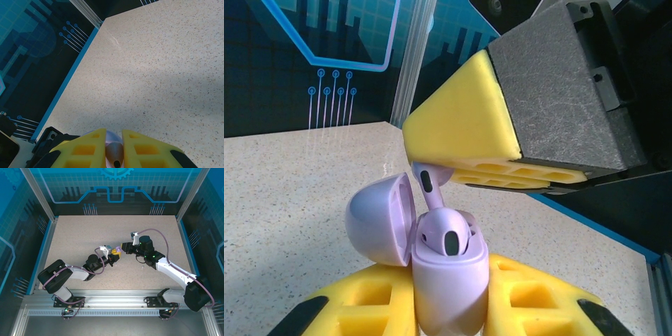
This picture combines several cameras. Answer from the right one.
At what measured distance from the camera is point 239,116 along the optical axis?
48.8cm

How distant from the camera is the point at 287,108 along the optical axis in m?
0.556

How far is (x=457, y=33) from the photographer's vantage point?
27.61 inches

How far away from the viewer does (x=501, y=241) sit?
439mm

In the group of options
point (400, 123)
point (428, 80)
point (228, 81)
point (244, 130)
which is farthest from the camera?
point (400, 123)

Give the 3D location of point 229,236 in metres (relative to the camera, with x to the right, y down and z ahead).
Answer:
(-0.242, 0.076, 0.301)

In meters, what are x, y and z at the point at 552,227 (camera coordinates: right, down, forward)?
(0.200, 0.113, 0.524)

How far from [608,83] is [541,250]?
15.80 inches

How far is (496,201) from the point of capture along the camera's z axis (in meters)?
0.555

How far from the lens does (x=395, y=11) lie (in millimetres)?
672

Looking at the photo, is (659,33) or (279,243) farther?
(279,243)

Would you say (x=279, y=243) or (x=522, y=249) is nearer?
(x=279, y=243)

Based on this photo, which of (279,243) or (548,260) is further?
(548,260)

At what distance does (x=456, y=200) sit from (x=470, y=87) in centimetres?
44.0

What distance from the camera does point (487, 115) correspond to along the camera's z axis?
0.266 ft

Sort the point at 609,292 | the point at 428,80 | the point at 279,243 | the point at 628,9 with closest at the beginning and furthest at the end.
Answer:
the point at 628,9 < the point at 279,243 < the point at 609,292 < the point at 428,80

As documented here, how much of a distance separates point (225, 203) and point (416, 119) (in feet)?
1.223

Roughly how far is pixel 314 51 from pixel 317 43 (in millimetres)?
18

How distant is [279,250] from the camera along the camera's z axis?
30.5 cm

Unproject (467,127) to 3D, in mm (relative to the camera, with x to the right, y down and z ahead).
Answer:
(6, -13, 84)

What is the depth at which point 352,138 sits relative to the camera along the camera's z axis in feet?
2.088

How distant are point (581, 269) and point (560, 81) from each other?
43.1 centimetres

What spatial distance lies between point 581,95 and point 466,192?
473 millimetres
